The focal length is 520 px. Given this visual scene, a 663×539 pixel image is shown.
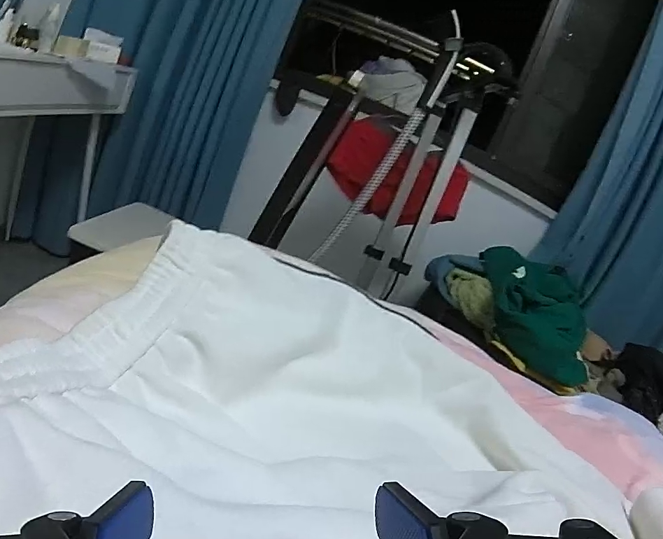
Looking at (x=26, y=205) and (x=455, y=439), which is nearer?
(x=455, y=439)

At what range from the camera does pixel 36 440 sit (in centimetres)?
17.7

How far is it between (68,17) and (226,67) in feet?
2.52

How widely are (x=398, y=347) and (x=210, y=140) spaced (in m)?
1.60

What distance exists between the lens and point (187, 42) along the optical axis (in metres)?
1.86

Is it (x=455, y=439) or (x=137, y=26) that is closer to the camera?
(x=455, y=439)

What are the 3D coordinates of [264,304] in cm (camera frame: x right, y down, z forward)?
(-5.8, 3.0, 44.2)

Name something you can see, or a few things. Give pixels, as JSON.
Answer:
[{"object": "red garment", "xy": [396, 173]}]

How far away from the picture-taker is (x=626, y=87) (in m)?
1.56

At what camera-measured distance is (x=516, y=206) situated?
1829 mm

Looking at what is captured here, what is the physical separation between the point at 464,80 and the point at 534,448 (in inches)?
41.03

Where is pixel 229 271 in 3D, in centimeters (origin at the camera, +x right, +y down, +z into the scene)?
(-8.8, 0.1, 44.2)

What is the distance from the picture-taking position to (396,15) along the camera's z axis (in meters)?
2.07

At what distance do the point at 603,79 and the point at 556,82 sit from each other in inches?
8.37

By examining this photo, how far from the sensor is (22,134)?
5.986ft

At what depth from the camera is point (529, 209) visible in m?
1.82

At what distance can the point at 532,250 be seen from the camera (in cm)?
178.0

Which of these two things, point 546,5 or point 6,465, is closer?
point 6,465
